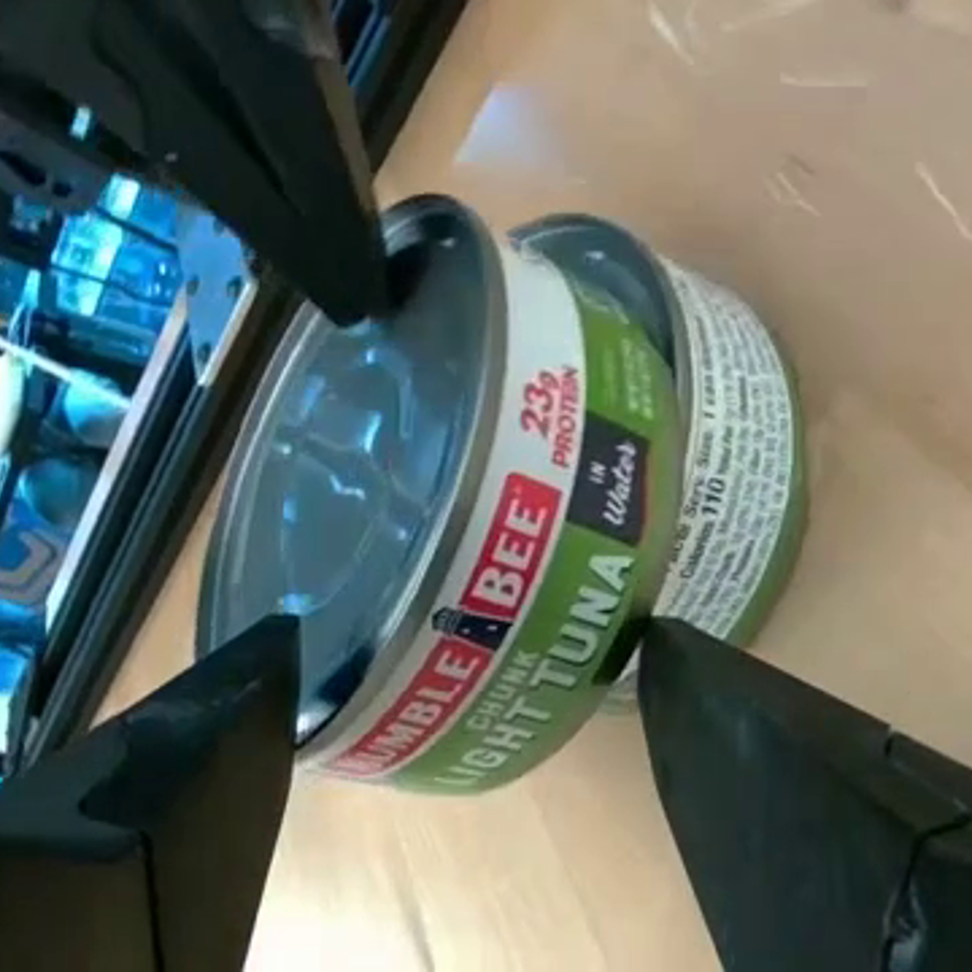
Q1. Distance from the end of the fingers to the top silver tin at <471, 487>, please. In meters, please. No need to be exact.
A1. 0.02 m, roughly.

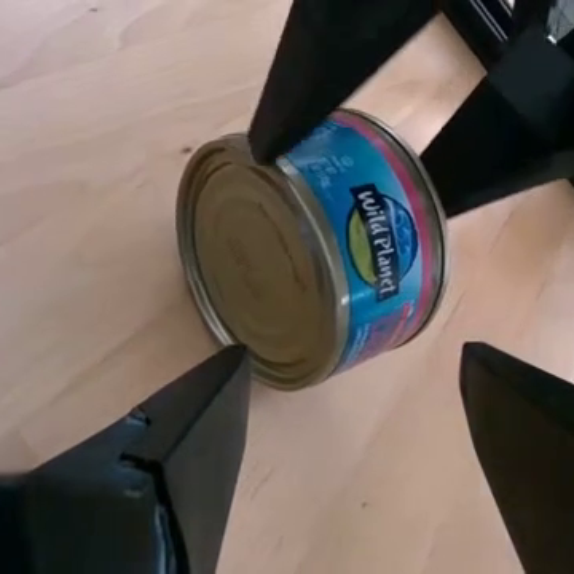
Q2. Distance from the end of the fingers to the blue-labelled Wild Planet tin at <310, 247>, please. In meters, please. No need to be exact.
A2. 0.04 m, roughly.

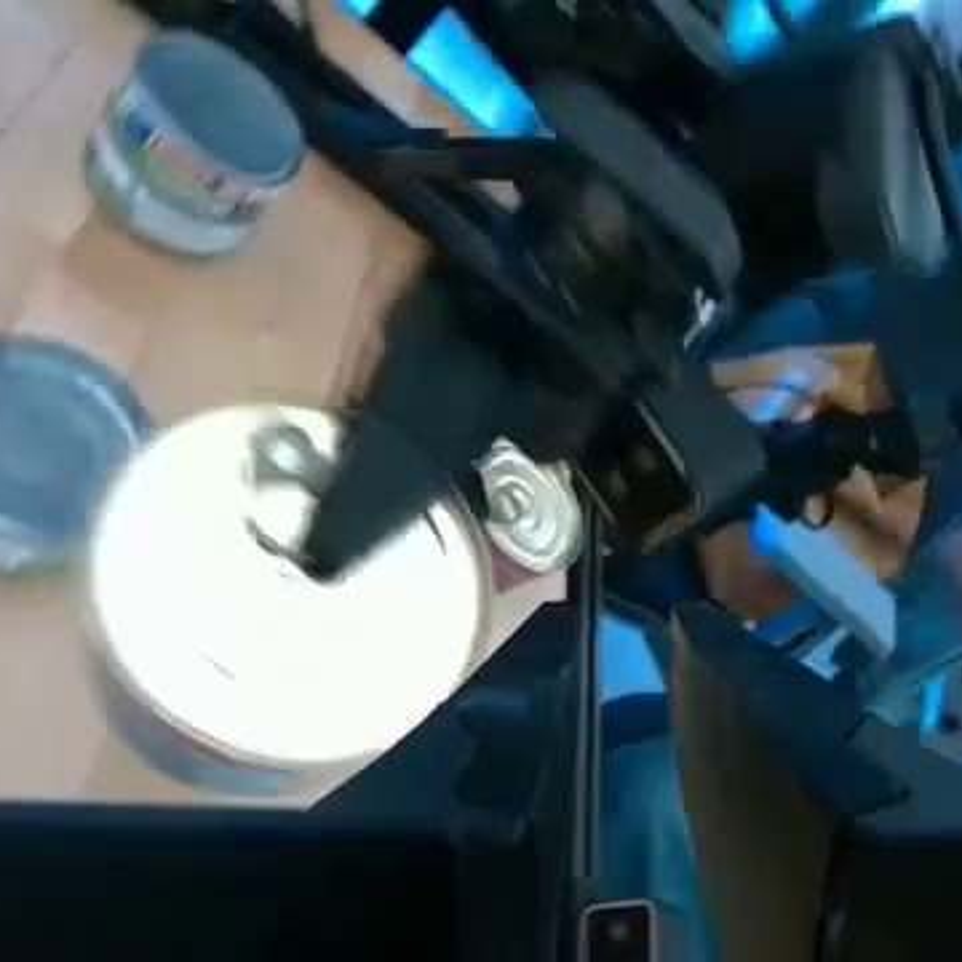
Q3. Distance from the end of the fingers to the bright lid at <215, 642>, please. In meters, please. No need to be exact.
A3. 0.10 m, roughly.

